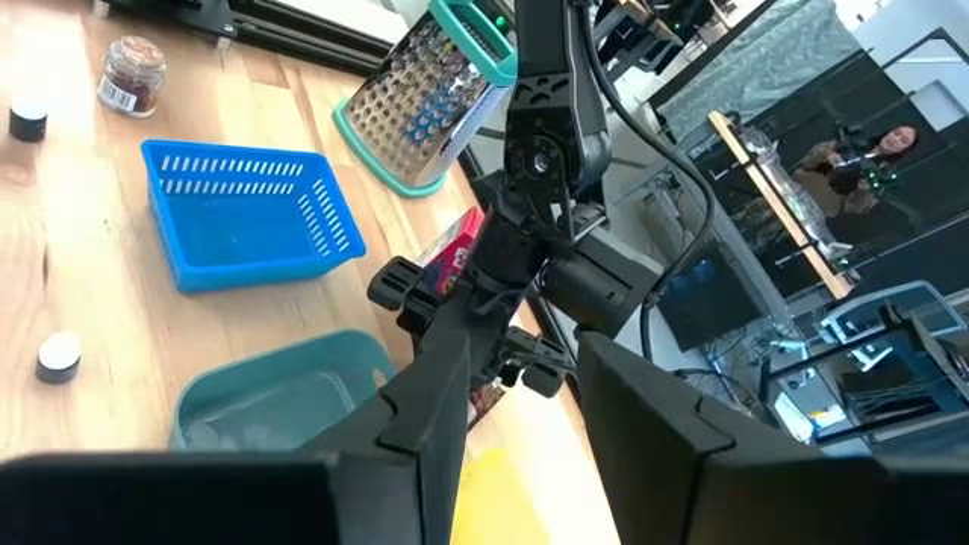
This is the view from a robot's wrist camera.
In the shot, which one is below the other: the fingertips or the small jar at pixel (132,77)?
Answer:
the fingertips
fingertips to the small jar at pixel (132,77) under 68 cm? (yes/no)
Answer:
yes
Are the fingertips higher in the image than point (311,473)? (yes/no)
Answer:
yes
